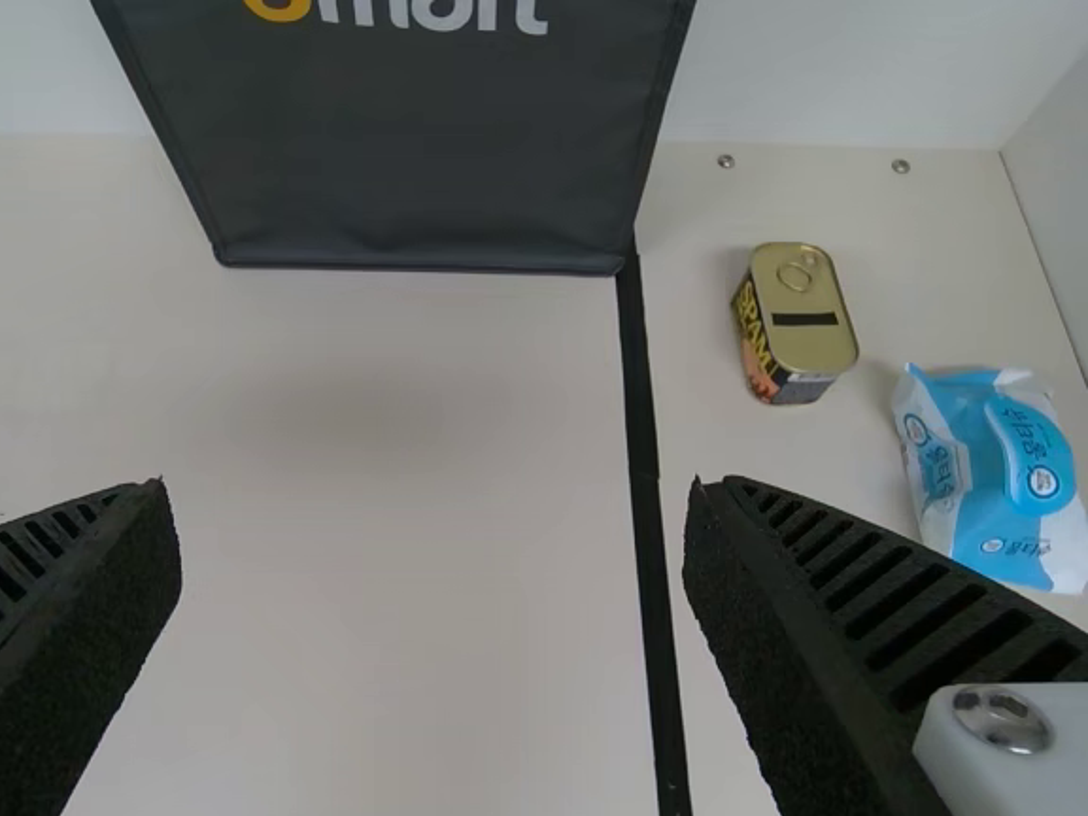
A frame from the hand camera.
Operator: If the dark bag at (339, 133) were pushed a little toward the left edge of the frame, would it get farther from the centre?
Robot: Yes
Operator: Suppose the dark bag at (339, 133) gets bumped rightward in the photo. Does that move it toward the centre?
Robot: Yes
